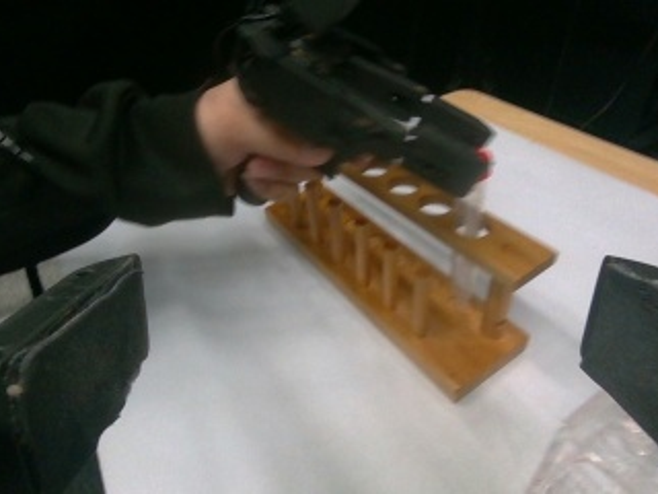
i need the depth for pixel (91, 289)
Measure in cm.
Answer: 7.2
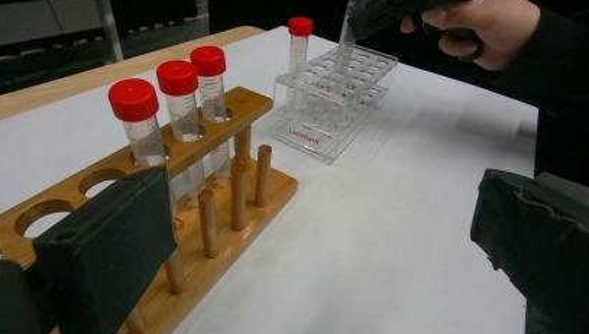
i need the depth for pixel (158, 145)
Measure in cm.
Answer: 17.1
